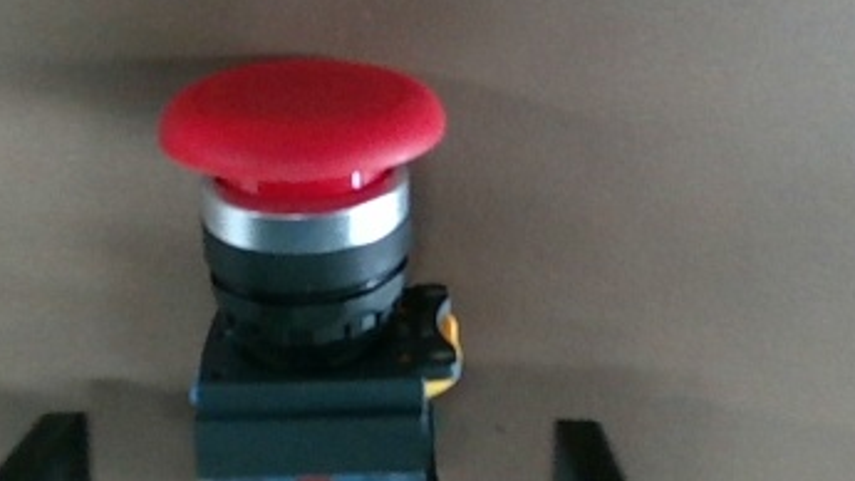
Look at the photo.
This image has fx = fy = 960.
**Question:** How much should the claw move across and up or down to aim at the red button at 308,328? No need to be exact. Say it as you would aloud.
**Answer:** One millimetre to the left, thirty-four millimetres up

